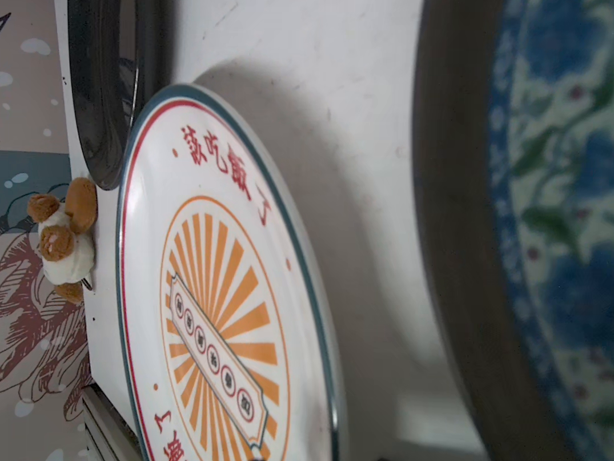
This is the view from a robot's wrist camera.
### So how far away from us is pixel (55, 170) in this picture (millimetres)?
Approx. 476 millimeters.

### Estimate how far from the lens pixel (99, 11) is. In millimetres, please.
Approx. 228 millimeters.

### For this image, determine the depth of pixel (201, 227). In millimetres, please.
Approx. 154 millimeters.

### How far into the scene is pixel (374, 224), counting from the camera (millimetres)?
Approx. 90 millimeters.

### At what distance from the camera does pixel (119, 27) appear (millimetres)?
Approx. 210 millimeters.

